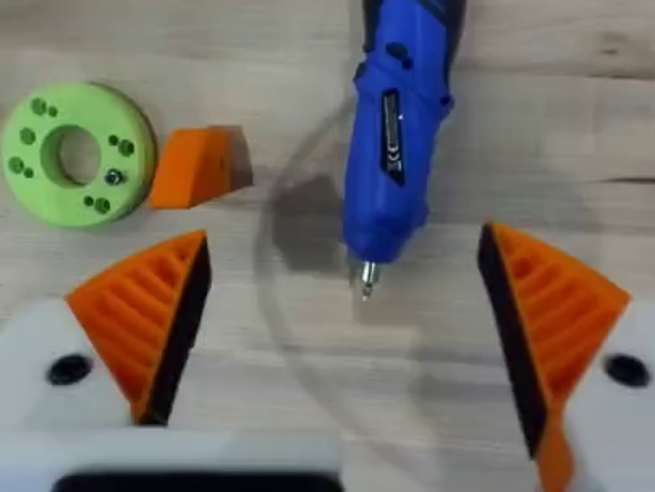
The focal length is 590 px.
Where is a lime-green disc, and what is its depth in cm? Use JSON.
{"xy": [62, 107], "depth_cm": 34.9}
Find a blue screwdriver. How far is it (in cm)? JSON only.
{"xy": [414, 4], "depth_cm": 31.3}
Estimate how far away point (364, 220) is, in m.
0.323
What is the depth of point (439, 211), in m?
0.363
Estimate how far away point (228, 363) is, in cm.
38.4
